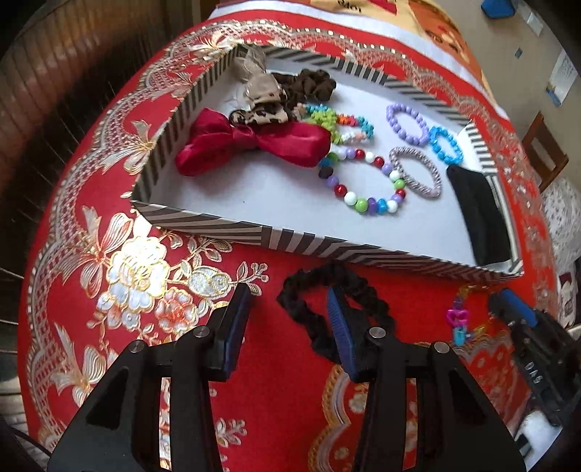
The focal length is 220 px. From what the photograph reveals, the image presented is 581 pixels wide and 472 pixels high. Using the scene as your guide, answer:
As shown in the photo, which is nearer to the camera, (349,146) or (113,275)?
(113,275)

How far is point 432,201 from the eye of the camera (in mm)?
175

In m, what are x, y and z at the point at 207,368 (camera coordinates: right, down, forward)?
(-0.028, 0.045, 0.065)

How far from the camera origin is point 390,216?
6.37 inches

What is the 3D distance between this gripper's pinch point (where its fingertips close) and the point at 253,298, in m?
0.020

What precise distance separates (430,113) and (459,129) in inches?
2.31

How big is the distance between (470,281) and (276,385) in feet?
0.595

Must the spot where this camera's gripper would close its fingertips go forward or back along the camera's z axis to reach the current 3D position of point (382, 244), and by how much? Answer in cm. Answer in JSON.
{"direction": "forward", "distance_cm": 2.2}

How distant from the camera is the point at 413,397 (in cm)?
11.6

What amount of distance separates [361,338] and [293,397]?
0.239 ft

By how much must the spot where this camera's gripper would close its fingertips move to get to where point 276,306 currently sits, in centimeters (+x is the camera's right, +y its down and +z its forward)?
(-0.6, 0.7, 0.1)

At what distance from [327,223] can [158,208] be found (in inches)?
4.22

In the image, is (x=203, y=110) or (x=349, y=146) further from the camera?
(x=349, y=146)

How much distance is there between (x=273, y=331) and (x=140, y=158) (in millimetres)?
176

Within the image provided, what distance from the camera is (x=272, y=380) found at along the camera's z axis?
0.377ft

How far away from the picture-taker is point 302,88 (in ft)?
0.597

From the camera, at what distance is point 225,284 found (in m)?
0.132

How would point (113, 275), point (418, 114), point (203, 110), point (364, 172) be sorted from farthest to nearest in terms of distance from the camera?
point (418, 114) → point (364, 172) → point (203, 110) → point (113, 275)

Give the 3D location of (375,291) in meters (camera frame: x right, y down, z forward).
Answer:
(0.057, 0.034, 0.135)

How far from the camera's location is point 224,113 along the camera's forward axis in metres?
0.179

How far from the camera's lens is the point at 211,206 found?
0.479ft

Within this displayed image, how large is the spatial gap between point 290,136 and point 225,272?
9.7 cm

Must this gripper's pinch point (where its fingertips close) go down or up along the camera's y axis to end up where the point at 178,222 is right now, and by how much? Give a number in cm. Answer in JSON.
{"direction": "up", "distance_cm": 4.4}

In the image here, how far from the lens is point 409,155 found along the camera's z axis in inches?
7.59

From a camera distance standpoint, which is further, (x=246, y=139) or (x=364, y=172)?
(x=364, y=172)

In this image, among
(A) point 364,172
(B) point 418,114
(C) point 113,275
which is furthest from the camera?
(B) point 418,114

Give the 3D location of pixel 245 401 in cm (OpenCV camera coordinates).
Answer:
(-2.6, 9.9, 10.8)
